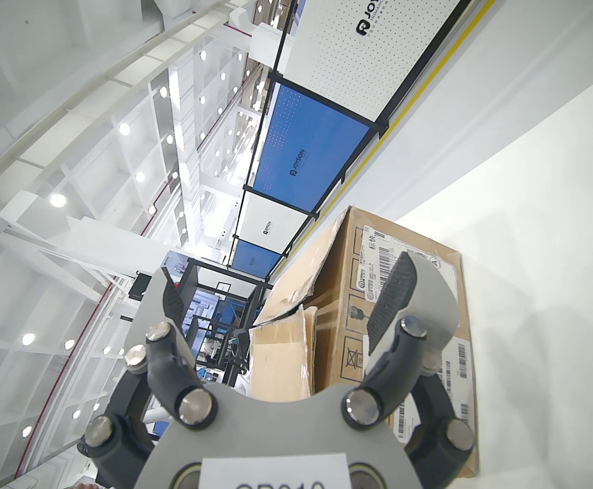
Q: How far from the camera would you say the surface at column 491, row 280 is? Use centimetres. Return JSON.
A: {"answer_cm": 22}
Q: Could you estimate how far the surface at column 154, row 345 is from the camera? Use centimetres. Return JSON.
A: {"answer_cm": 8}
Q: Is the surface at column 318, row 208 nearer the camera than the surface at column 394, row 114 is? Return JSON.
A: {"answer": false}
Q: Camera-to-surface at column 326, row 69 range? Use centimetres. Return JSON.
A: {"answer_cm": 174}
